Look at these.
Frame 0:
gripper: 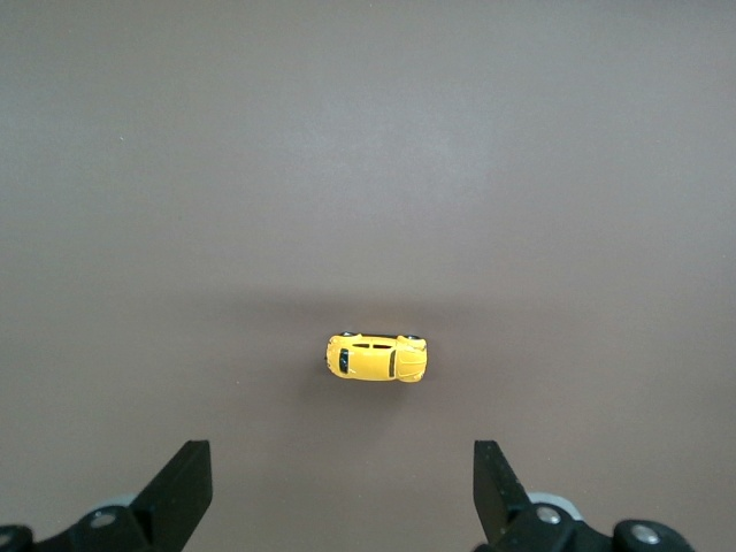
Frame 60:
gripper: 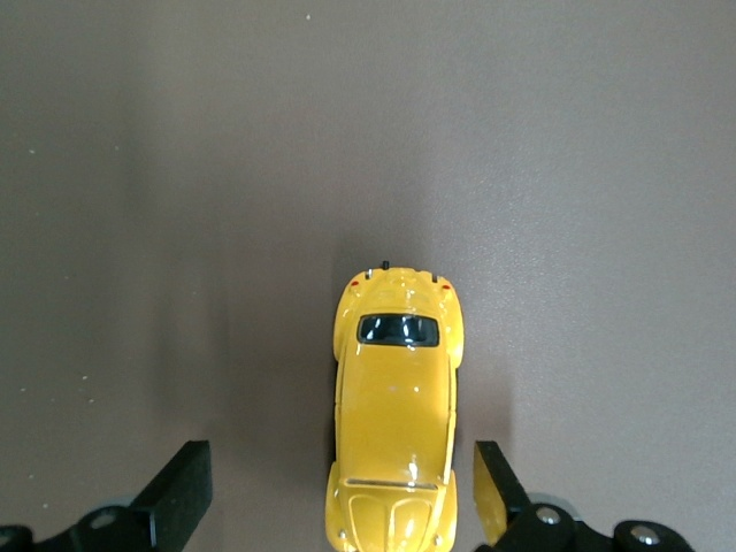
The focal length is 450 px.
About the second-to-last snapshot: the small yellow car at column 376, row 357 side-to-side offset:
1.5cm to the right.
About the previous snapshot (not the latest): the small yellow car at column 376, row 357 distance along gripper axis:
28.0cm.
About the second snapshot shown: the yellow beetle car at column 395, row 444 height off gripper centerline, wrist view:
1.4cm up.
